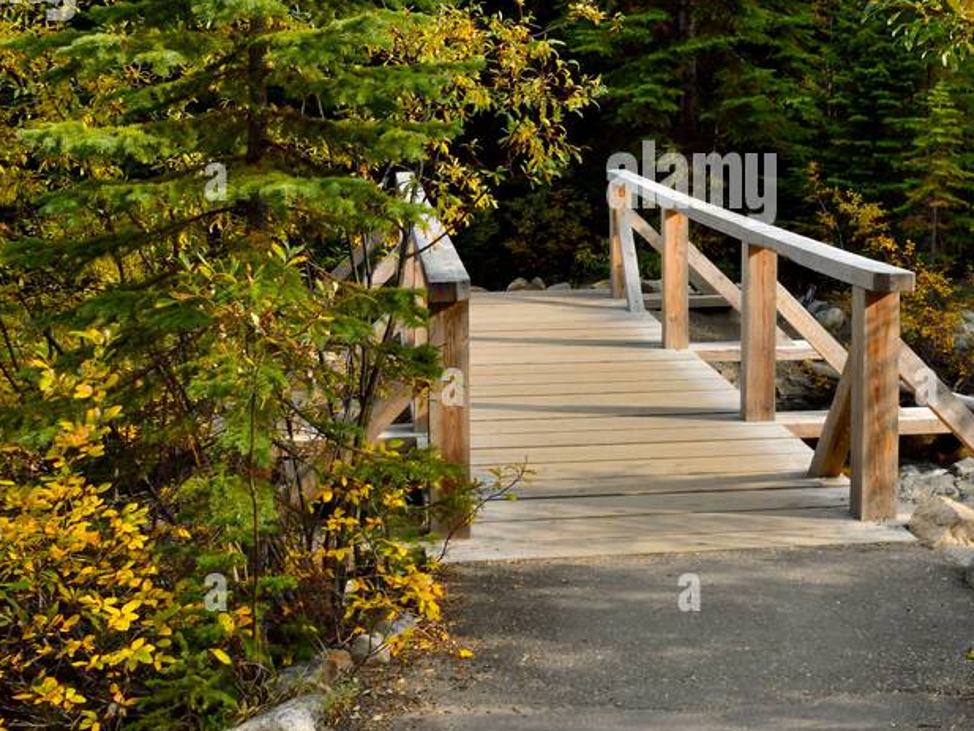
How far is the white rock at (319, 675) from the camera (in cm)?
544.5
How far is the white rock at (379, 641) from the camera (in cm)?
570.7
